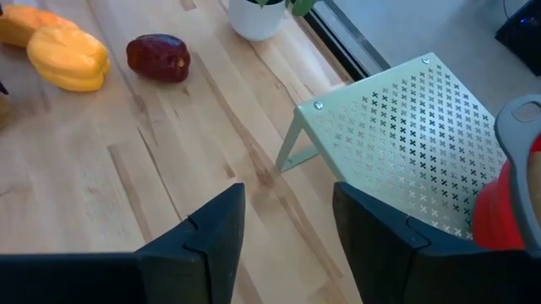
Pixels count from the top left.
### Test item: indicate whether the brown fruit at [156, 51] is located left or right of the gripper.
The brown fruit at [156, 51]? left.

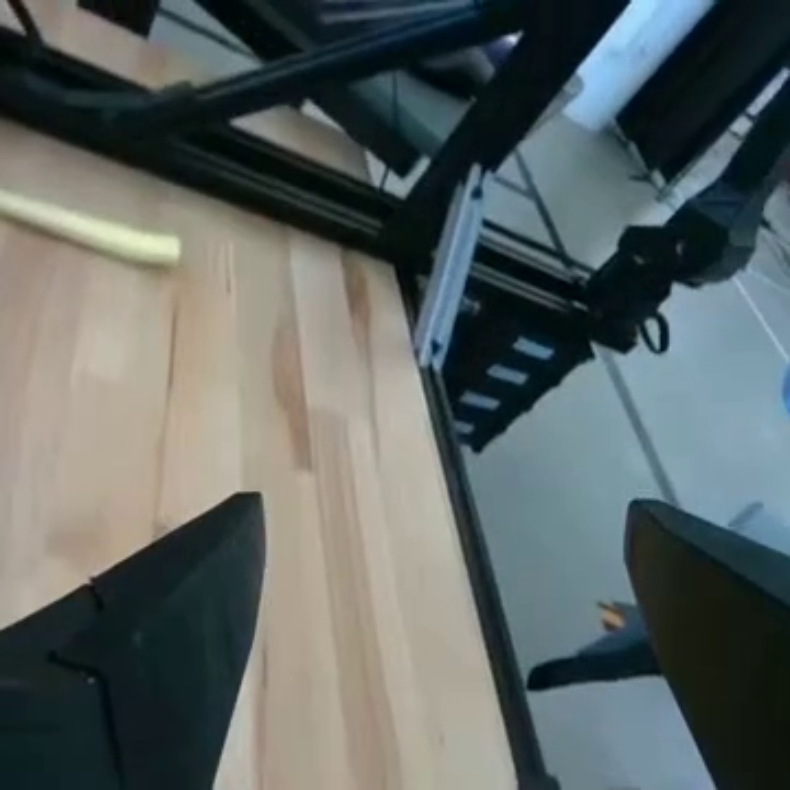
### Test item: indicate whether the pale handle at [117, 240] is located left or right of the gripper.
The pale handle at [117, 240]? left.

